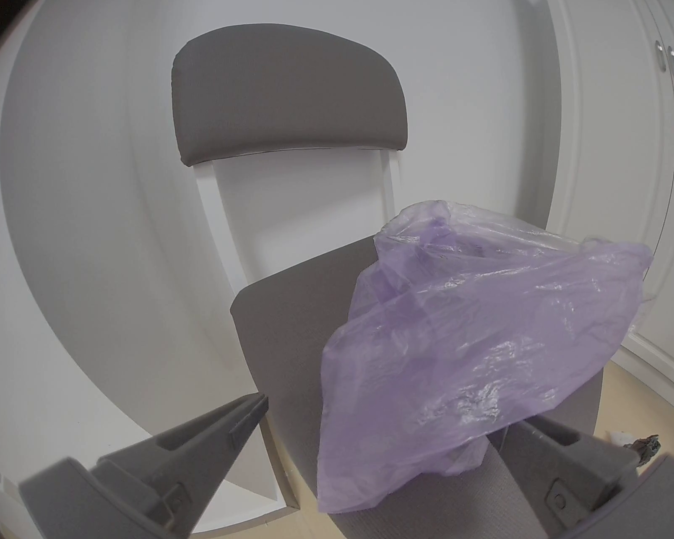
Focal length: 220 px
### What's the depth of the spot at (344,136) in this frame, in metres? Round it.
The spot at (344,136) sits about 0.31 m away.

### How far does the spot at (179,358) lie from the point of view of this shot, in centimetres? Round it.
The depth is 24 cm.

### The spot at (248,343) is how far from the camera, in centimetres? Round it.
It's about 19 cm away.

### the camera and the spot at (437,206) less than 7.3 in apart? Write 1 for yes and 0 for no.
0

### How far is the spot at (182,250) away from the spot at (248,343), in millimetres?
Close to 256 mm.

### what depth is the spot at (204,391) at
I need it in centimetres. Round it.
Looks like 27 cm.

